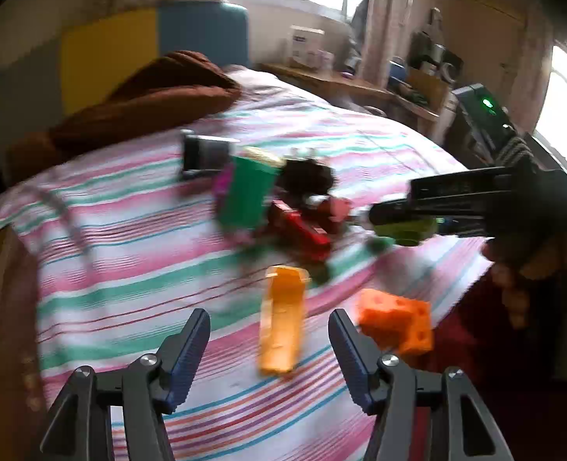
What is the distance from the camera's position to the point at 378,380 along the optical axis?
65 mm

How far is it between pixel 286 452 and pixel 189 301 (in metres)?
0.125

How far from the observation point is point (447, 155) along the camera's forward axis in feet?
1.780

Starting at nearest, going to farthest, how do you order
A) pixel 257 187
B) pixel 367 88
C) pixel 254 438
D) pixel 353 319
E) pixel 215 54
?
pixel 254 438, pixel 353 319, pixel 257 187, pixel 215 54, pixel 367 88

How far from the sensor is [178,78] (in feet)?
1.358

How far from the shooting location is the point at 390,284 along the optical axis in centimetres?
20.0

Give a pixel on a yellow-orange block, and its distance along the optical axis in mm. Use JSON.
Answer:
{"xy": [282, 319], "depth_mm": 148}

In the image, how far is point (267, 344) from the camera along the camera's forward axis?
136mm

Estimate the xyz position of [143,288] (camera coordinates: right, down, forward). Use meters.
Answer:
(-0.109, 0.044, 0.159)

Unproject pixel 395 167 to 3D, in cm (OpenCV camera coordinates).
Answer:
(20.3, -11.7, 39.2)

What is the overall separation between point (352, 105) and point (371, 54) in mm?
625

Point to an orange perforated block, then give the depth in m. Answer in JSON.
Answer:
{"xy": [395, 323], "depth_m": 0.156}

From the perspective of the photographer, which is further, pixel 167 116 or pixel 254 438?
pixel 167 116

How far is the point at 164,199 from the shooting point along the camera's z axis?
0.234 meters

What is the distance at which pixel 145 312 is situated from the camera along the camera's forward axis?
14.6 cm

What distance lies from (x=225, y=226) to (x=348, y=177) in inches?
7.90

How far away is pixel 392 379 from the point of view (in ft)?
0.200

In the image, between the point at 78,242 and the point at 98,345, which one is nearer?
the point at 98,345

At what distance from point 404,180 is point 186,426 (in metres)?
0.423
